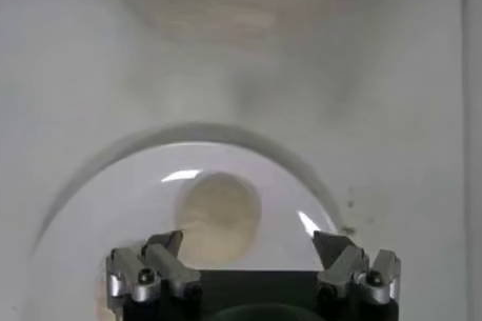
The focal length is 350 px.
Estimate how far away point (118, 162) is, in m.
0.31
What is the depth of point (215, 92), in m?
0.36
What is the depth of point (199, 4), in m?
0.37
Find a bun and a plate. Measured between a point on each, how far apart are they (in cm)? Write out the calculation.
Bun: pixel (218, 213), depth ≈ 34.1 cm
Plate: pixel (103, 235), depth ≈ 32.1 cm
Difference in the image plane ≈ 10.8 cm
Depth difference = 34.1 - 32.1 = 2.0 cm
Straight-line distance = √(difference in the image plane² + depth difference²) = √(10.8² + 2.0²) = 11.0 cm
